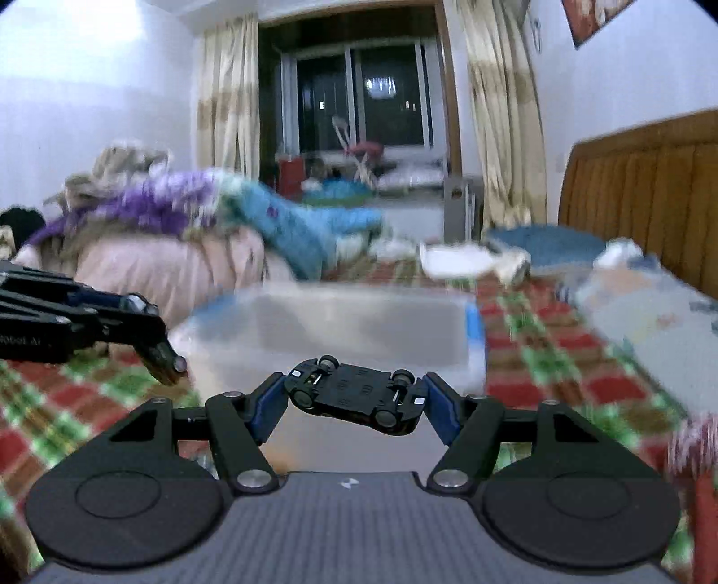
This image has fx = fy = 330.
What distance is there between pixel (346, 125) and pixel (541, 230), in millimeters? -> about 1978 millimeters
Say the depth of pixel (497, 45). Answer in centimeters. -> about 149.9 centimeters
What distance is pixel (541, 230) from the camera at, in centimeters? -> about 106.5 centimeters
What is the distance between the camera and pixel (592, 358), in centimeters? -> about 42.5 centimeters
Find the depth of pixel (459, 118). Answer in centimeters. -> about 183.7 centimeters
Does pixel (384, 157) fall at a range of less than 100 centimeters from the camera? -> no
